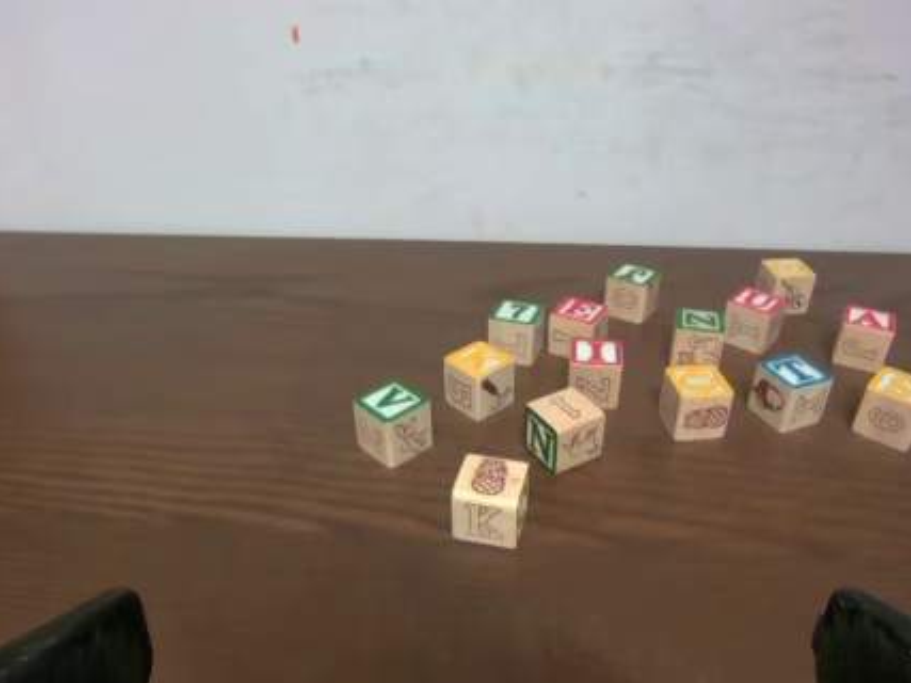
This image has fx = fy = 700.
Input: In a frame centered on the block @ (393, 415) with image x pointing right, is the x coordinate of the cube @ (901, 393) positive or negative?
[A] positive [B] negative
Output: A
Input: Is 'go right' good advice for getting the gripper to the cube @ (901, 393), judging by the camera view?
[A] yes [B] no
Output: A
